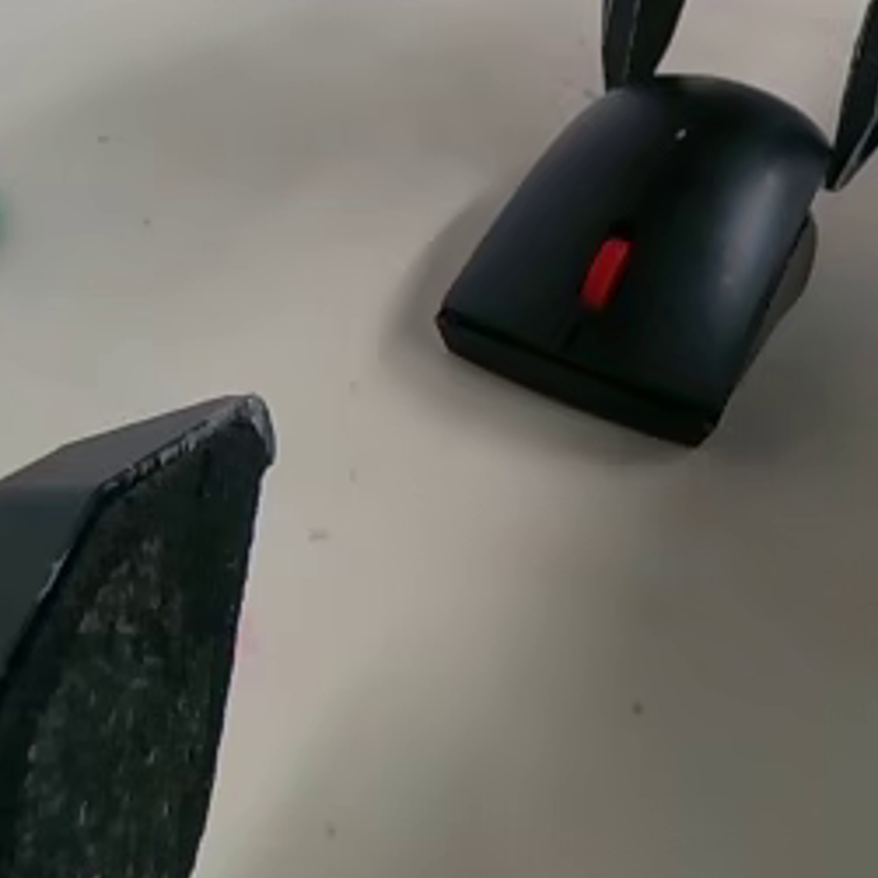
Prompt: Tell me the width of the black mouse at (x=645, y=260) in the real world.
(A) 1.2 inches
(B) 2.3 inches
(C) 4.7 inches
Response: (B)

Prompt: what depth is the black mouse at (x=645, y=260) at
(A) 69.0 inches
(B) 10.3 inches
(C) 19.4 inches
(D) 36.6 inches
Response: (B)

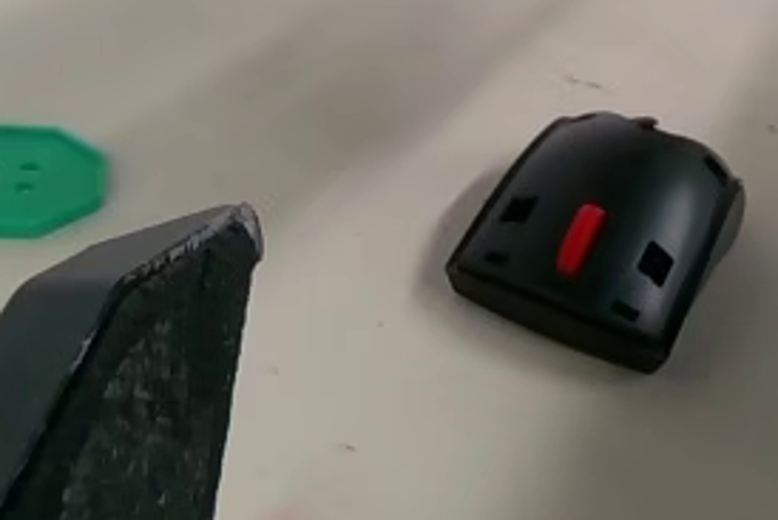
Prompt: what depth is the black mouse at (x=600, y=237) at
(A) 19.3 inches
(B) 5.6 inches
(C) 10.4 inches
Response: (C)

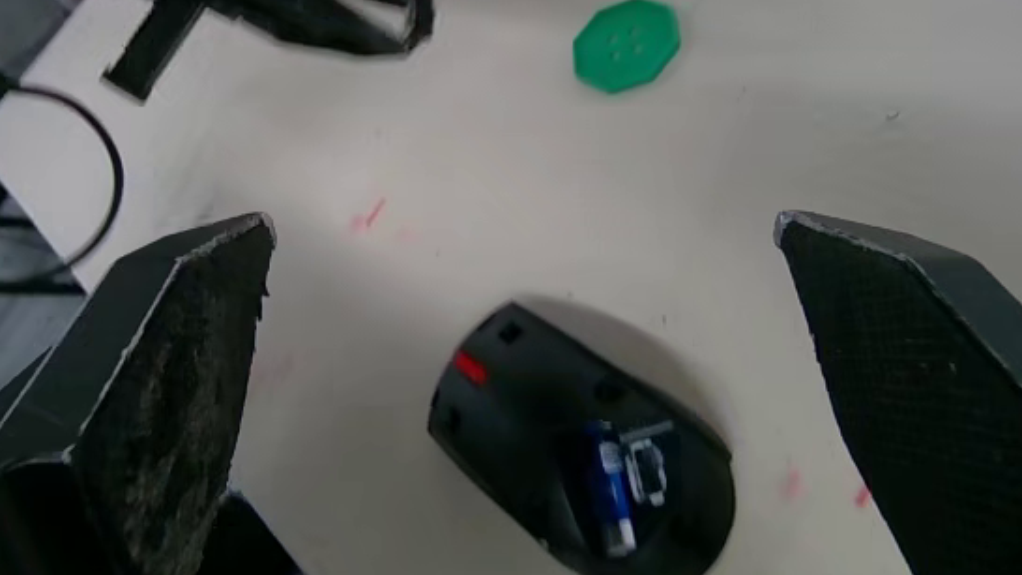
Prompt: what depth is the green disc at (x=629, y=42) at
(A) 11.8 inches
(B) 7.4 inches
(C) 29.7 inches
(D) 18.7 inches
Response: (A)

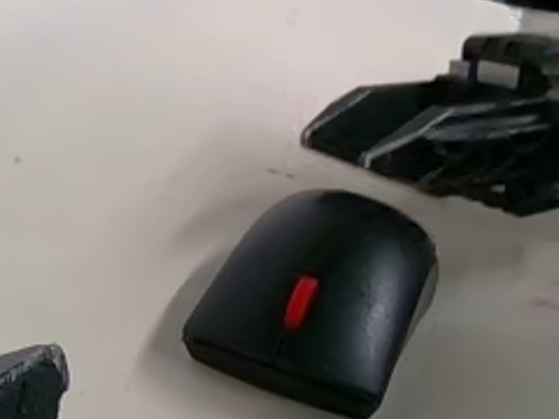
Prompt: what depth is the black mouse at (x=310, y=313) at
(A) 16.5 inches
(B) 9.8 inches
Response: (B)

